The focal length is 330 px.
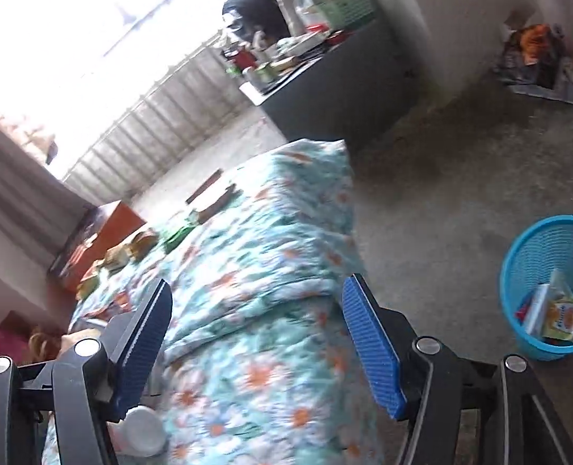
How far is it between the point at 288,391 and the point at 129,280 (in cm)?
41.4

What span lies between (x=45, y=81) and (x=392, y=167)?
8.578ft

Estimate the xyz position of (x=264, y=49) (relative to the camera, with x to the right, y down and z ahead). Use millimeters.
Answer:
(-88, -834, 1314)

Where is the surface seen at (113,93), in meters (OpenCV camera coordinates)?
(-1.309, -1.049, 2.051)

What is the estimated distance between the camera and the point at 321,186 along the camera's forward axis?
619 millimetres

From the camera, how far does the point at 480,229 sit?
77.1cm

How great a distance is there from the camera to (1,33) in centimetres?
146.4

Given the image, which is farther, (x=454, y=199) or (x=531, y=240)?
(x=454, y=199)

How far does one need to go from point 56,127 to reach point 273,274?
2.326 metres

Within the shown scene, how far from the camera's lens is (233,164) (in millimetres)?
1880

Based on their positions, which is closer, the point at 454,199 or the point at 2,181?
the point at 454,199

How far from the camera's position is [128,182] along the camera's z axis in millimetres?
2548

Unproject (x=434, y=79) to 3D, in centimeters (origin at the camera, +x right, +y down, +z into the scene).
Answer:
(63.4, -61.6, 114.6)

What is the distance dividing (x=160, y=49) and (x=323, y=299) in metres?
2.326

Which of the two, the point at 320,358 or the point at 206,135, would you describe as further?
the point at 206,135

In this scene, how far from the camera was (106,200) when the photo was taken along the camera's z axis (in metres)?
2.603

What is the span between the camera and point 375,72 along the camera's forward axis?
3.638 feet

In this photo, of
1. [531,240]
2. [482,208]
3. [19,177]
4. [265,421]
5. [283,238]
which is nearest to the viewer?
[265,421]

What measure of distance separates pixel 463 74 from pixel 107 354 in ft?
4.698

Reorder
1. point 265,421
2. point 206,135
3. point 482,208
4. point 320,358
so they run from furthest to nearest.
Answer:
point 206,135
point 482,208
point 320,358
point 265,421

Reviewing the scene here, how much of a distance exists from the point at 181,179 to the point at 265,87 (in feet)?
4.343

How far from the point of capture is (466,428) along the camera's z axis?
51.2cm

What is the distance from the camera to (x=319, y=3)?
0.977 m
